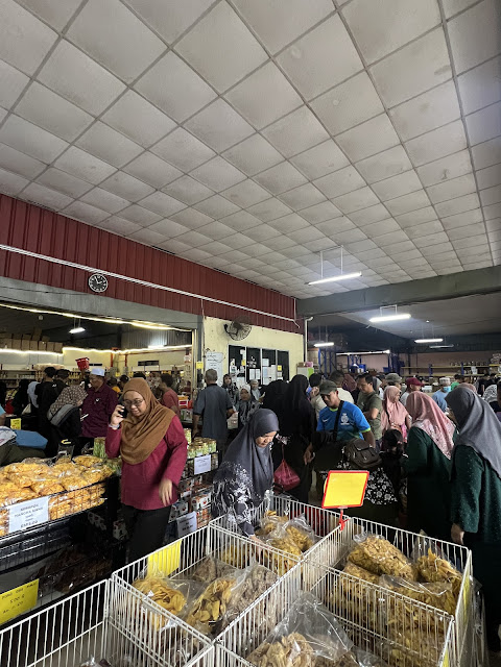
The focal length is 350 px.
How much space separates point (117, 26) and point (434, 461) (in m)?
3.65

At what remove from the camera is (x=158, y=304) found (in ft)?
19.5

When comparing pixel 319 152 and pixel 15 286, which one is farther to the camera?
pixel 15 286

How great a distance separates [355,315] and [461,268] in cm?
466

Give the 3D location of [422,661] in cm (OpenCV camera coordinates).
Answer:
(53, 101, 109)

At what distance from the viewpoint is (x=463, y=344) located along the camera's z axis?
54.4 ft

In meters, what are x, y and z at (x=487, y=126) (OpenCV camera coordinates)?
(2.11, -1.84, 3.14)

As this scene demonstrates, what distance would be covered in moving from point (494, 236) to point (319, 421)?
426cm

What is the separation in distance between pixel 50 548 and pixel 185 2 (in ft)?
11.0

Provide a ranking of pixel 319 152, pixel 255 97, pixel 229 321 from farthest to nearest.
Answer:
1. pixel 229 321
2. pixel 319 152
3. pixel 255 97

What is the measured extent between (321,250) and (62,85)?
4.32 meters

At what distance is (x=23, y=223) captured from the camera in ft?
14.3

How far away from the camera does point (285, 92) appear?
2.76 m

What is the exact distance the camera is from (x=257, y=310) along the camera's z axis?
8.09 m

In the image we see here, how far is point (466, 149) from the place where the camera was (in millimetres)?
3455

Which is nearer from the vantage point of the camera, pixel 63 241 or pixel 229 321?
pixel 63 241

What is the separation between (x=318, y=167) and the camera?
3736mm

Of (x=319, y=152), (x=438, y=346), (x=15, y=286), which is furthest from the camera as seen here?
(x=438, y=346)

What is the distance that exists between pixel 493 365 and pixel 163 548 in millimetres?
16790

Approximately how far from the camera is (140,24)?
223cm

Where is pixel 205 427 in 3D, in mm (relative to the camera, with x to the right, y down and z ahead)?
(-658, 1368, 5117)

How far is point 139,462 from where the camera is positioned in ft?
7.41

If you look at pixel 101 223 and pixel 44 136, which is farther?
pixel 101 223
